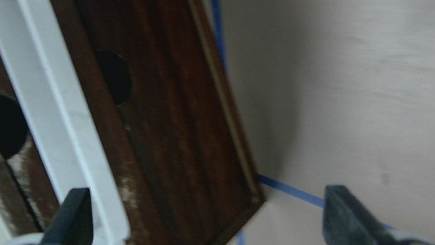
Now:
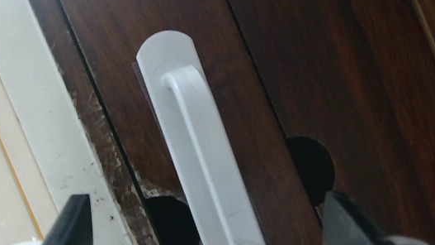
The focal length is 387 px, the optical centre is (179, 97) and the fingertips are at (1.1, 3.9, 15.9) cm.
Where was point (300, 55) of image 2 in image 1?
out of view
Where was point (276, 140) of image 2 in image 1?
[88, 51]
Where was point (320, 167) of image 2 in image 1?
[120, 75]
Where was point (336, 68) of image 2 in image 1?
[130, 2]
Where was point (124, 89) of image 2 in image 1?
out of view
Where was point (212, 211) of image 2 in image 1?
[47, 92]
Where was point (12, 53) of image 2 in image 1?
out of view
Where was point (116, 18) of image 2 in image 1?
out of view
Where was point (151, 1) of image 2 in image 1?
out of view
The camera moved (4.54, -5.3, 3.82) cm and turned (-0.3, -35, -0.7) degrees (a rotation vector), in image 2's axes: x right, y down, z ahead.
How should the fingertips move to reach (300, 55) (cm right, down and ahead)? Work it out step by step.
Match in image 1: out of view, so can't triangulate
Depth ≈ 20.3 cm
Right of the camera = (x - centre x) · depth / focal length = (300 - 179) · 20.3 / 387 = 6.3 cm
Down from the camera = (y - centre y) · depth / focal length = (55 - 97) · 20.3 / 387 = -2.2 cm
From the fingertips = (right, down, depth) - fingertips = (6.3, -2.2, 20.3) - (1.1, 3.9, 15.9) = (5.2, -6.1, 4.4) cm
Between the fingers? no
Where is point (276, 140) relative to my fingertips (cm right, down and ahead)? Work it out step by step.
Match in image 1: (88, 51)
Lens distortion: small
Corrected for the turn = (88, 51) rotated by (0.3, 35, 0.7) degrees = (334, 47)
Disparity in y = 47 - 140 = -93 px
Pixels from centre = 47 - 97 = -50 px
Depth = (focal length · move down - pixels from centre · move ahead) / disparity = (387 · (-5.3) - (-50) · 3.82) / (-93) = (-2051.1 - (-191)) / (-93) = -1860.1 / (-93) = 20.0 cm
Right of the camera = (x - centre x) · depth / focal length = (276 - 179) · 20.0 / 387 = 5.0 cm
Down from the camera = (y - centre y) · depth / focal length = (140 - 97) · 20.0 / 387 = 2.2 cm
From the fingertips = (right, down, depth) - fingertips = (5.0, 2.2, 20.0) - (1.1, 3.9, 15.9) = (3.9, -1.7, 4.1) cm
Between the fingers? no
